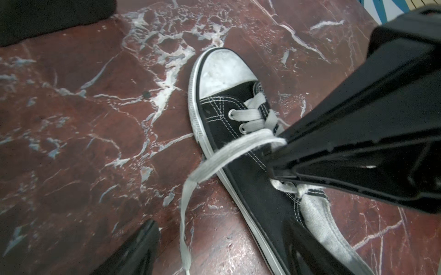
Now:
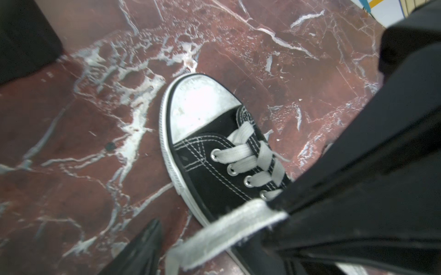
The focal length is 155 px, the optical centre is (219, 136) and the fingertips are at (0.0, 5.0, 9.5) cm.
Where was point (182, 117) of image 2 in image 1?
[210, 79]
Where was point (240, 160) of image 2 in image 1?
[251, 121]
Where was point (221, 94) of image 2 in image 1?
[244, 68]
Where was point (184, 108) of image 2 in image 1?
[213, 72]
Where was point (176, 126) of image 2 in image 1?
[204, 85]
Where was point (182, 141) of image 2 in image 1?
[207, 97]
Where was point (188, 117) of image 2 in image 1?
[215, 80]
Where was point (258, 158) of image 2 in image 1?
[266, 121]
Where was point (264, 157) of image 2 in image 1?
[270, 121]
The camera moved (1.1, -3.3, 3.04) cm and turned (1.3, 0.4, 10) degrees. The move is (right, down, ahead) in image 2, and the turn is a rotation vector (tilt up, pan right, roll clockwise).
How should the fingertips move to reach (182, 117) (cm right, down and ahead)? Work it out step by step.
Match in image 1: (210, 79)
Lens distortion: small, but non-square pixels can throw off triangulation
Depth by eye ≈ 12.5 cm
Right of the camera = (x - centre x) × depth / focal length = (182 - 219) × 12.5 / 155 = -3.0 cm
Down from the camera = (y - centre y) × depth / focal length = (117 - 136) × 12.5 / 155 = -1.5 cm
Offset = (right, down, depth) - fingertips = (-3.0, -1.5, 12.5) - (0.0, 5.0, 9.5) = (-3.0, -6.5, 3.0) cm
Between the fingers? no
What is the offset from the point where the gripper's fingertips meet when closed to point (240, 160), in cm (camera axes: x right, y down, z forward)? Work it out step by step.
Match in image 1: (251, 121)
Lens distortion: small
With the camera's turn undone = (251, 121) rotated by (-1.3, -0.4, -10) degrees = (247, 119)
Shift in y = 119 - 160 = -41 px
Pixels from centre = 119 - 136 = -17 px
Depth = (focal length × move down - pixels from centre × move ahead) / shift = (155 × (-3.3) - (-17) × 3.04) / (-41) = (-511.5 - (-51.68)) / (-41) = -459.82 / (-41) = 11.2 cm
Right of the camera = (x - centre x) × depth / focal length = (240 - 219) × 11.2 / 155 = 1.5 cm
Down from the camera = (y - centre y) × depth / focal length = (160 - 136) × 11.2 / 155 = 1.7 cm
Offset = (right, down, depth) - fingertips = (1.5, 1.7, 11.2) - (0.0, 5.0, 9.5) = (1.5, -3.3, 1.7) cm
Between the fingers? no
